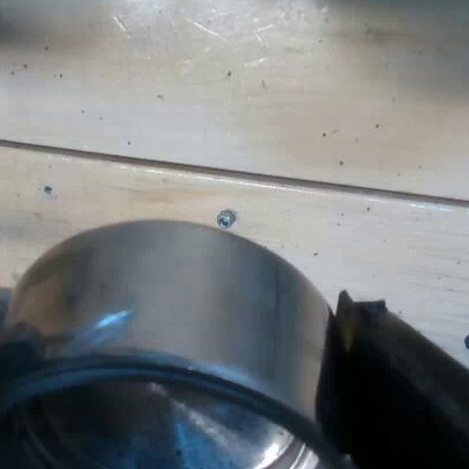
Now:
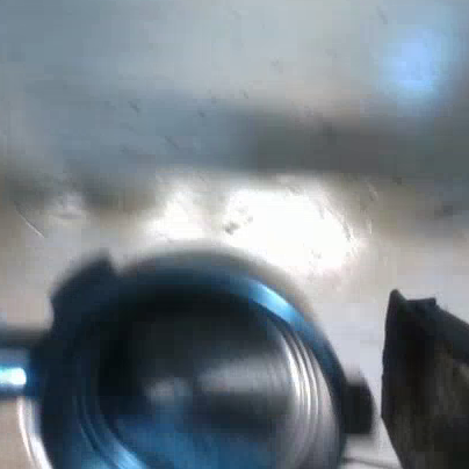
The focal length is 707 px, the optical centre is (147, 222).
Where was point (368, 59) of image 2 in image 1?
out of view
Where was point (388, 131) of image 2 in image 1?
out of view
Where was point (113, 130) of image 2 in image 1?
out of view
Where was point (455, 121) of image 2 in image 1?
out of view
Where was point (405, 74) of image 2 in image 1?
out of view
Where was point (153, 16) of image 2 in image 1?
out of view
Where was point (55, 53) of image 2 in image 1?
out of view
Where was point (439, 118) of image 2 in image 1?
out of view
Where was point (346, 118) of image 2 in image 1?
out of view
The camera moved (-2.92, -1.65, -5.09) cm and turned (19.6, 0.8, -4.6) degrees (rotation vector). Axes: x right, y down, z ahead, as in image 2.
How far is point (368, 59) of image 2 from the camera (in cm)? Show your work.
Same point in image 1: out of view, so can't triangulate
Depth ≈ 21.9 cm
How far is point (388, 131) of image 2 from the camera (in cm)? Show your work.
Same point in image 1: out of view, so can't triangulate
Depth ≈ 22.2 cm
